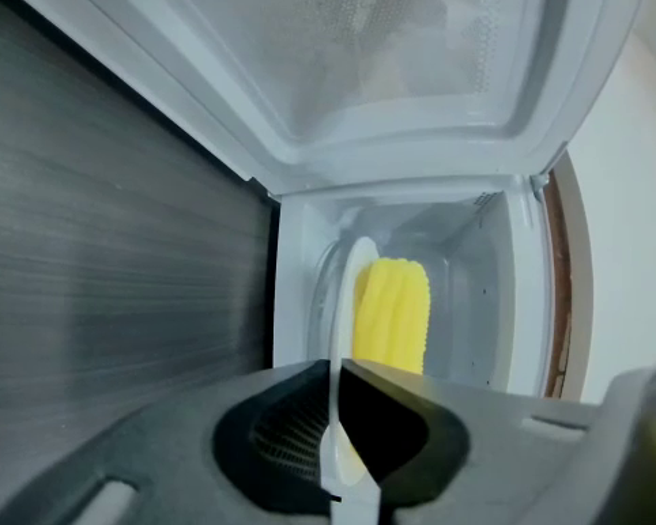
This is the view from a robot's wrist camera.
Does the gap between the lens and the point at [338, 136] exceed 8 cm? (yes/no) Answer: yes
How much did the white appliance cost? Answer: Can't tell from the photo.
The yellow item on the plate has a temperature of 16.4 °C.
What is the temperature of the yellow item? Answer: The yellow item is at 16.4 °C.
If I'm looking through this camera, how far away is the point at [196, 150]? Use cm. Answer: 12.3 cm
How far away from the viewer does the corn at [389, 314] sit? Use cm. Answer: 12.7 cm
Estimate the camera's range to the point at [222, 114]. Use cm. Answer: 10.0 cm
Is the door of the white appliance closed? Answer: No, it's open.
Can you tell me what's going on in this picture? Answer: A gripper is holding the edge of a white plate with a ridged yellow item on it, at the opening of a white microwave-like appliance.
